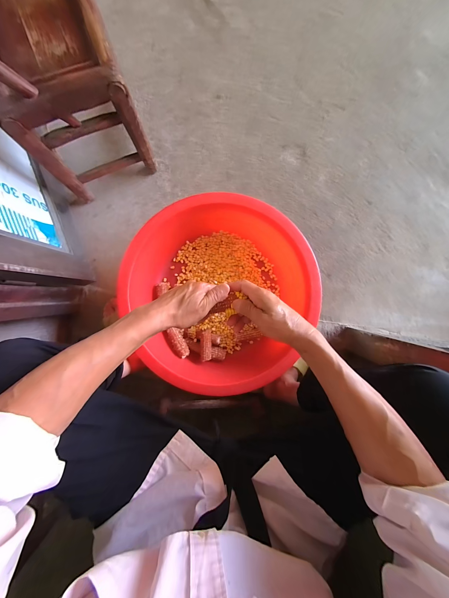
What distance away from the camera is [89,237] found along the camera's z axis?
697 mm

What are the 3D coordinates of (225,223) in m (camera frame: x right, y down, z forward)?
(0.002, -0.234, 0.665)

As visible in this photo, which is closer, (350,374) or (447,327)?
(350,374)

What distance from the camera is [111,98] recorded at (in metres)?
0.423

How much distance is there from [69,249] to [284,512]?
2.527 ft

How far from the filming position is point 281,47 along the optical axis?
2.208 feet

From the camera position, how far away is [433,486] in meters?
0.222

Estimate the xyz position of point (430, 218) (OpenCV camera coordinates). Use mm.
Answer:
(663, -261, 699)

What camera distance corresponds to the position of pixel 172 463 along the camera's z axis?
1.253ft

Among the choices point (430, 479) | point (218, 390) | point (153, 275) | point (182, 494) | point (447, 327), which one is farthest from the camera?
point (447, 327)

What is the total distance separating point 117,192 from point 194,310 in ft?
1.971

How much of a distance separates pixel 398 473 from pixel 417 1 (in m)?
1.270

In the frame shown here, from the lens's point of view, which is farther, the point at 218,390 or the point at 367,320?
the point at 367,320

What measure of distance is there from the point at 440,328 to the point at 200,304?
0.829 meters

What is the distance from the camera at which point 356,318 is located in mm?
703

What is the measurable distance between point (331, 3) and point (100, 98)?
80.2 cm

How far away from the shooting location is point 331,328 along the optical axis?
2.271 feet

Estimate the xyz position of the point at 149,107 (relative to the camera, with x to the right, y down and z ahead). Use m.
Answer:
(-0.240, -0.611, 0.681)

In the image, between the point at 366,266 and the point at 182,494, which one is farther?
the point at 366,266

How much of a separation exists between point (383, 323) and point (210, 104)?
0.908 meters

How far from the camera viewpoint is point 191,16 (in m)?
0.670

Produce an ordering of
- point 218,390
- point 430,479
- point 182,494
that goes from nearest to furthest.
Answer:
point 430,479 < point 182,494 < point 218,390

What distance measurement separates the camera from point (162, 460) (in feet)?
1.244
